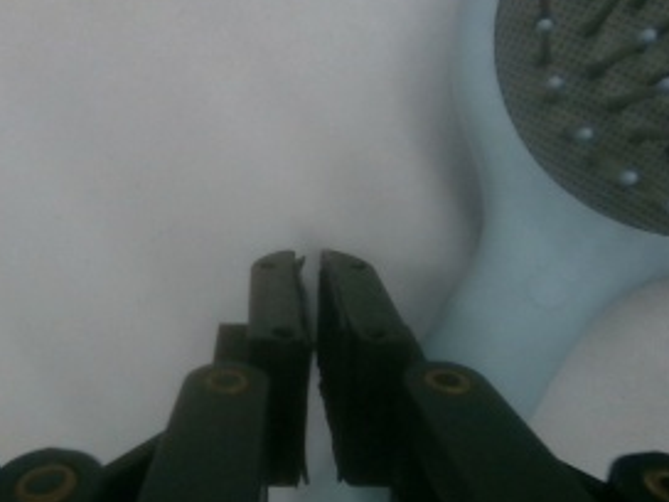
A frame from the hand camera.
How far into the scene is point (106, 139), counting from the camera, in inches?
About 5 inches.

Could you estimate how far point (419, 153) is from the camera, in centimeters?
About 12 centimeters.

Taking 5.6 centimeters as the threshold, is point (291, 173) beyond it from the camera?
Yes.

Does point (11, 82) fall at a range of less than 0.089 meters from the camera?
No.

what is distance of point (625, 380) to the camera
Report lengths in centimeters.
About 12 centimeters.

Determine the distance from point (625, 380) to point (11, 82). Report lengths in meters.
About 0.15 meters.

